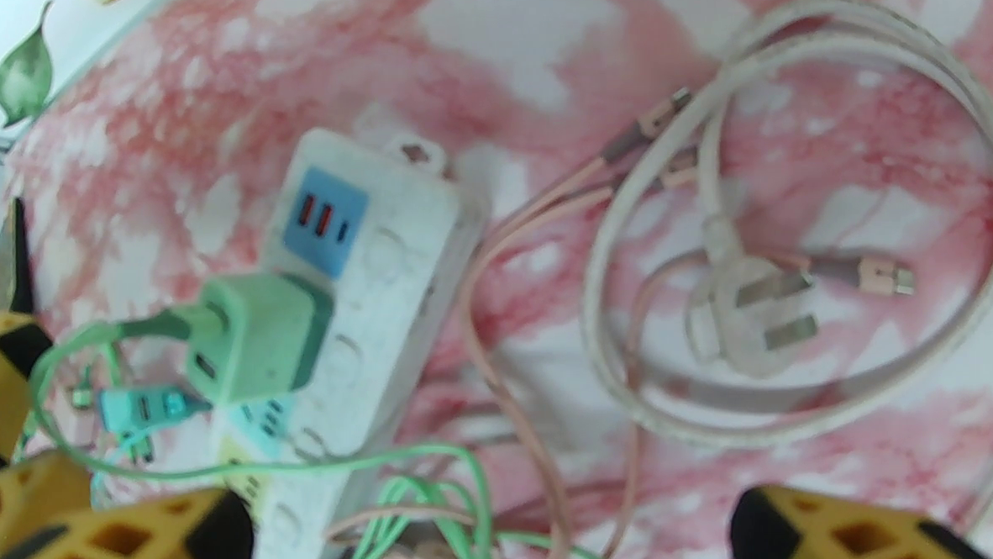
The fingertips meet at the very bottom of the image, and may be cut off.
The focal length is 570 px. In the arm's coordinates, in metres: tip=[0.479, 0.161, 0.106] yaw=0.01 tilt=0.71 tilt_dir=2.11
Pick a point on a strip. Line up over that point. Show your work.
Strip: at (384, 324)
Where the gripper would land: (618, 437)
Error right in the image: about -0.073 m
Error up in the image: about 0.040 m
Image right, in the arm's axes = (cos(yaw), sin(yaw)) = (cos(0.01), sin(0.01)) = (1.000, 0.010)
Image up, in the arm's axes = (-sin(yaw), cos(yaw)) = (-0.010, 1.000)
Move = error right * image right + error up * image up = -0.073 * (1.000, 0.010) + 0.040 * (-0.010, 1.000) = (-0.073, 0.039) m
New position = tip + move = (0.479, 0.161) + (-0.073, 0.039) = (0.406, 0.200) m
Length of the move = sqrt((-0.073)^2 + 0.039^2) = 0.083 m
Lined up before moving (within 0.02 m)? 0.083 >= 0.02, so no
